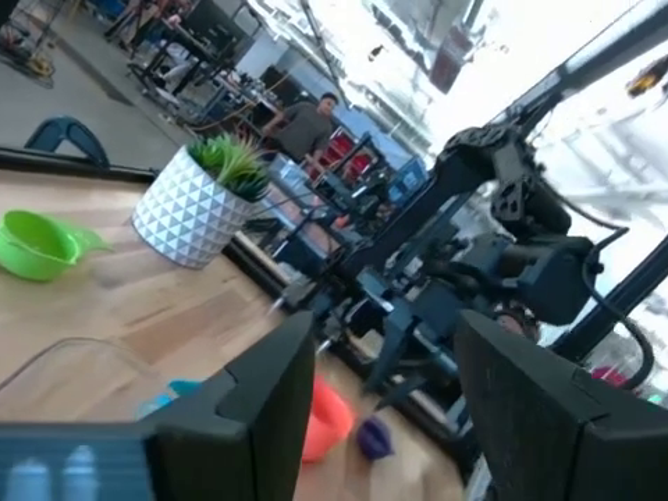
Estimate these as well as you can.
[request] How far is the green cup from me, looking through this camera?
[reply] 41.3 centimetres.
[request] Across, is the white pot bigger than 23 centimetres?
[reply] No.
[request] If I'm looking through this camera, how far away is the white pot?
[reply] 59.6 centimetres.
